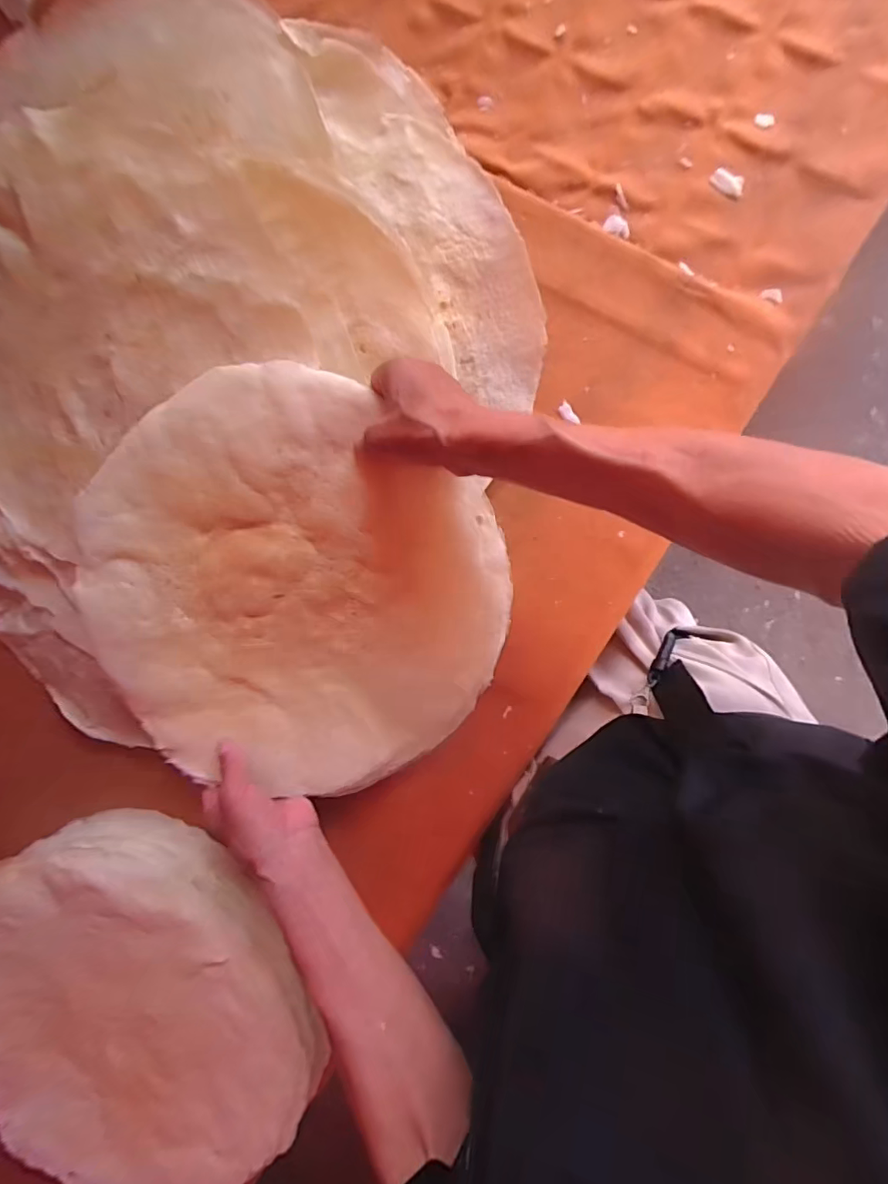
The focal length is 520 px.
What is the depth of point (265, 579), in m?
0.427
